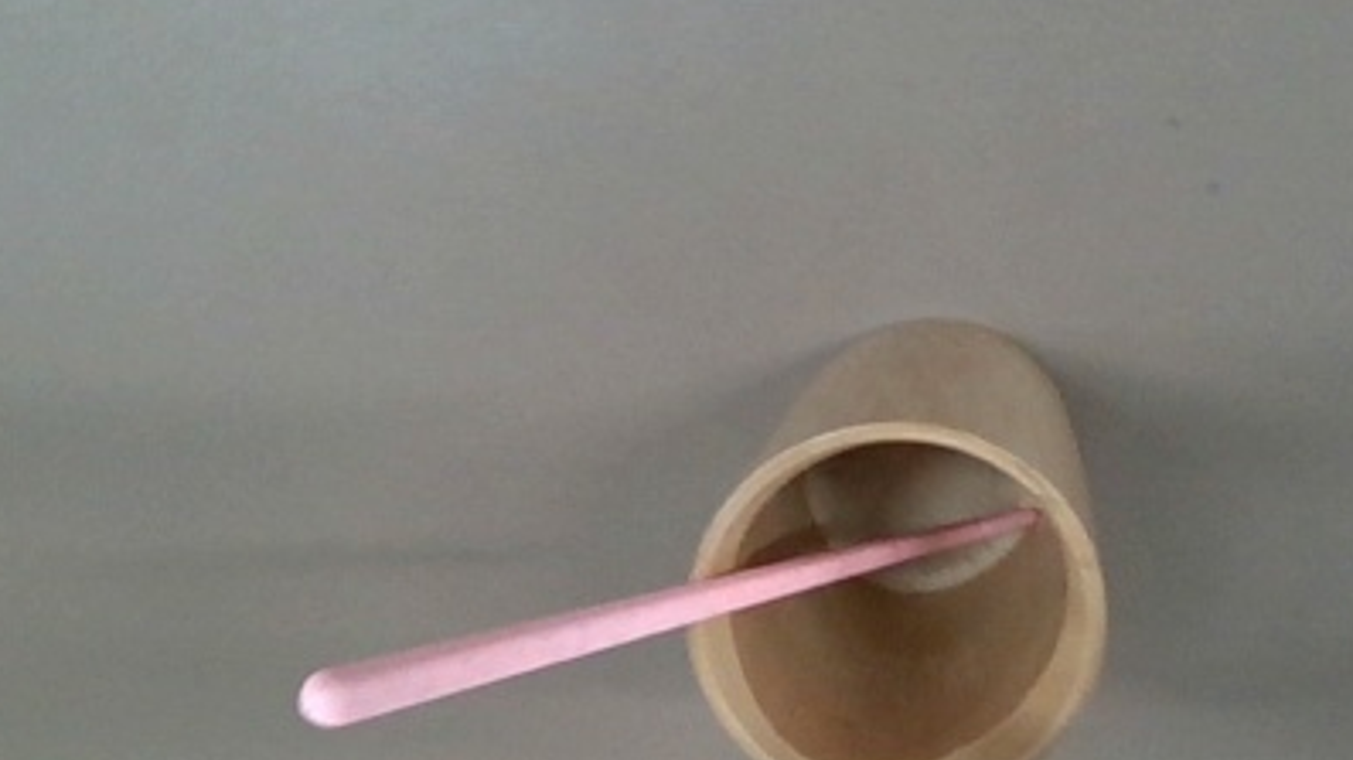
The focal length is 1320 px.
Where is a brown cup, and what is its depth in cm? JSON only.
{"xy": [908, 690], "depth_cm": 31.1}
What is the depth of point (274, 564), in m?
0.429
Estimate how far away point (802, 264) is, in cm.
36.2
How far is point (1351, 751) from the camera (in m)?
0.371
